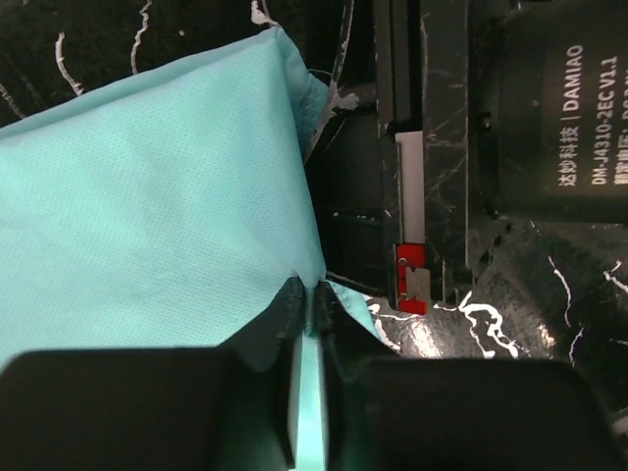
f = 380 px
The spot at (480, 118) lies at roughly 9.0 centimeters from the camera.
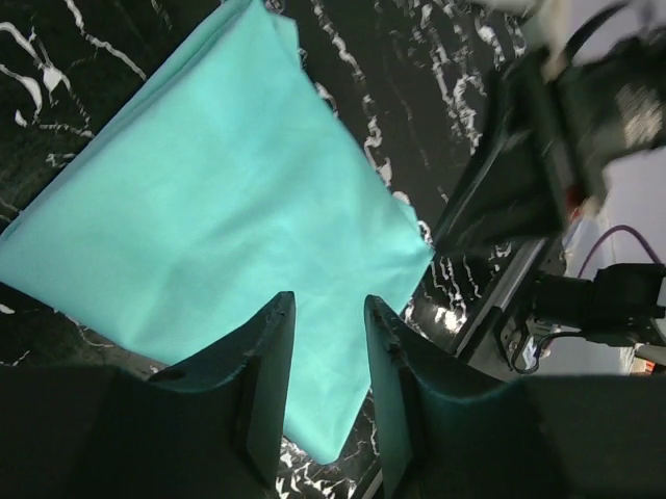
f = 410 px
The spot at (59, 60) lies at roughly 18.8 centimeters from the camera.
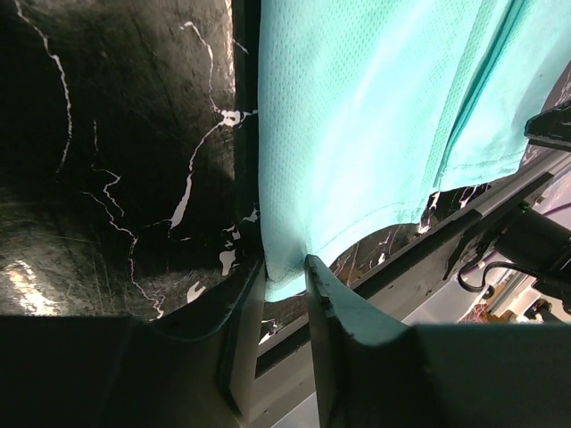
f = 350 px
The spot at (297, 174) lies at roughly 12.4 centimeters from the camera.
